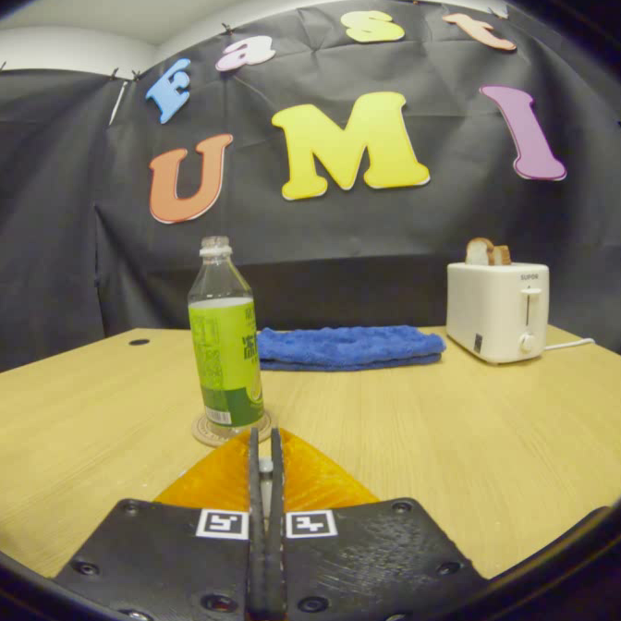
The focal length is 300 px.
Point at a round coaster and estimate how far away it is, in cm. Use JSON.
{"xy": [205, 434], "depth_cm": 25.6}
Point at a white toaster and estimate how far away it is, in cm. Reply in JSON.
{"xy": [497, 293], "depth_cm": 31.3}
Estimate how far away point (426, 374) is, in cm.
35.5
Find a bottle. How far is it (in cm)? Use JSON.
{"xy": [222, 316], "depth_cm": 23.6}
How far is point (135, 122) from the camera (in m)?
0.868
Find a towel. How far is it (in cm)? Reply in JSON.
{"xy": [345, 348], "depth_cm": 45.7}
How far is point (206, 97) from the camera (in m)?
0.748
